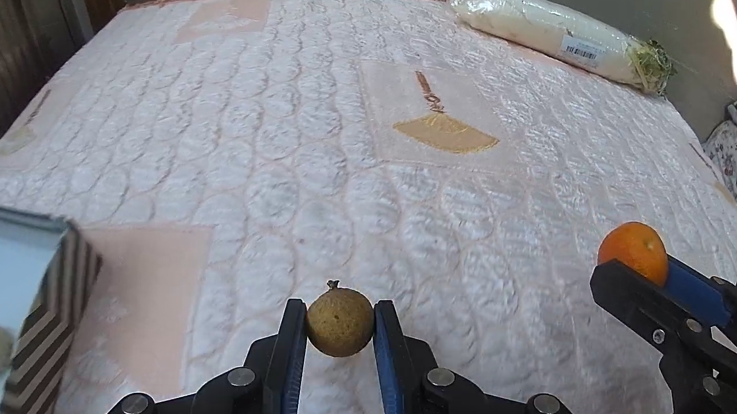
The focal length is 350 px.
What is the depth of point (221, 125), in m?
0.227
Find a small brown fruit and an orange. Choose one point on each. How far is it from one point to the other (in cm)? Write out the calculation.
Small brown fruit: at (340, 318), depth ≈ 10.8 cm
Orange: at (633, 243), depth ≈ 9.8 cm
Gap across the image ≈ 11.3 cm
Depth gap = 10.8 − 9.8 = 1.0 cm
Total distance = √(gap across the image² + depth gap²) = √(11.3² + 1.0²) = 11.3 cm
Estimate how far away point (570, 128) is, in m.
0.252
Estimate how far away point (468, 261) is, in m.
0.172
